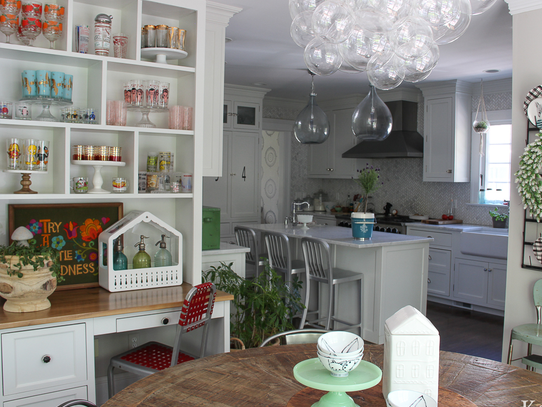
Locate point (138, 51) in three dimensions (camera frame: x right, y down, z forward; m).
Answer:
(-0.73, -0.84, 2.69)

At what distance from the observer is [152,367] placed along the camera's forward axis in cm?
244

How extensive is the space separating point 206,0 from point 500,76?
147 inches

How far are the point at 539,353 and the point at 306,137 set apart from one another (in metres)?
2.72

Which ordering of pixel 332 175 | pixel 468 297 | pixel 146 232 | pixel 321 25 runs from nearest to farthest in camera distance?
pixel 321 25, pixel 146 232, pixel 468 297, pixel 332 175

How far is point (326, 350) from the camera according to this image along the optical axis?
128 cm

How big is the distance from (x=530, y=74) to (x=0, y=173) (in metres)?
3.18

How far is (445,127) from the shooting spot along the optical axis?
5.74 m

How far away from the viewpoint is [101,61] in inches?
102

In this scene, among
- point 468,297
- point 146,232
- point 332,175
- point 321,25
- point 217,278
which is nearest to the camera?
point 321,25

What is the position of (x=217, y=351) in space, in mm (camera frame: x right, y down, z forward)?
(-309, 870, 2827)

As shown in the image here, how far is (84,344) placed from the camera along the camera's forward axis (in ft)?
7.59

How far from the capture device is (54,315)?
225 cm

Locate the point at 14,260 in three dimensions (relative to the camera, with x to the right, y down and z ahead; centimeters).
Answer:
(-119, 27, 228)

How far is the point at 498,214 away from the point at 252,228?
2.84 meters

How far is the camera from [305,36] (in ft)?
5.70

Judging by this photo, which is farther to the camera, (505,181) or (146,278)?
(505,181)

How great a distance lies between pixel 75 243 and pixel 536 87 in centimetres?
291

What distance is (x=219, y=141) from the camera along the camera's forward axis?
3.37 metres

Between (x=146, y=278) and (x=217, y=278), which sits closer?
(x=146, y=278)

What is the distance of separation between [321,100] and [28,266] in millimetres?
5765

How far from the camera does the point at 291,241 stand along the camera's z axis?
4915mm

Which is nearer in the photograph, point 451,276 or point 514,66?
point 514,66
